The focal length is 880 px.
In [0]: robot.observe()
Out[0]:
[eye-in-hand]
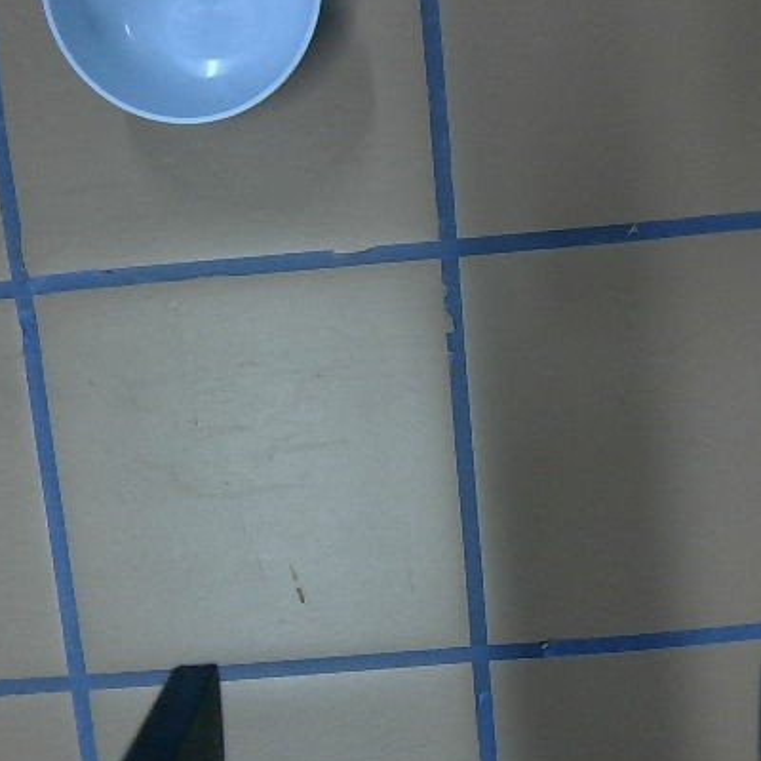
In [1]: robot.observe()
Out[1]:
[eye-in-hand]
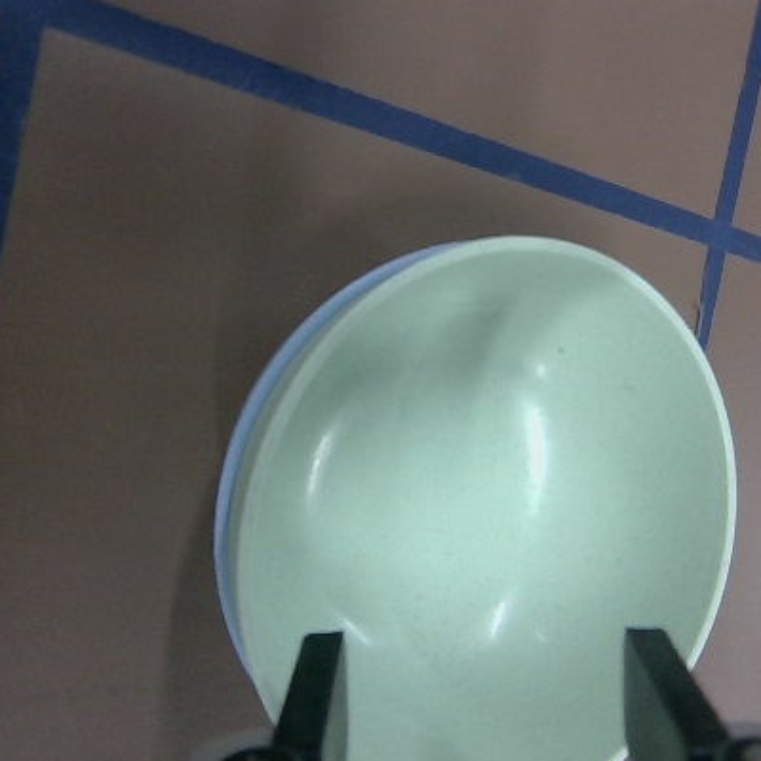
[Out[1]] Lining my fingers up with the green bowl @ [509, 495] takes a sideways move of 16 mm right.
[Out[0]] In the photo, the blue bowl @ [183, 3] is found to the left of the gripper.
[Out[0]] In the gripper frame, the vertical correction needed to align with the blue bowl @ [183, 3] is 212 mm up.
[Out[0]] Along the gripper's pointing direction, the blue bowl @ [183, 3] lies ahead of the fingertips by 330 mm.
